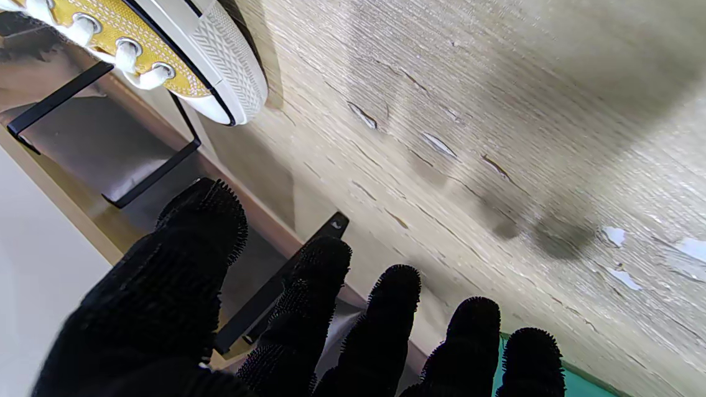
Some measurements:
### Say the depth of the spot at pixel column 326, row 20. Use m. Leave out the unit.
0.15

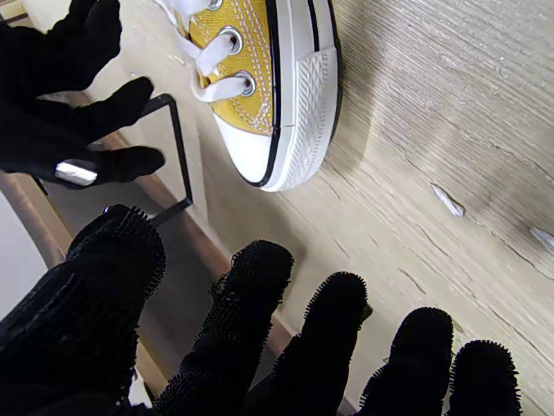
### Say the depth of the spot at pixel column 450, row 14. Use m. Leave out the unit.
0.14

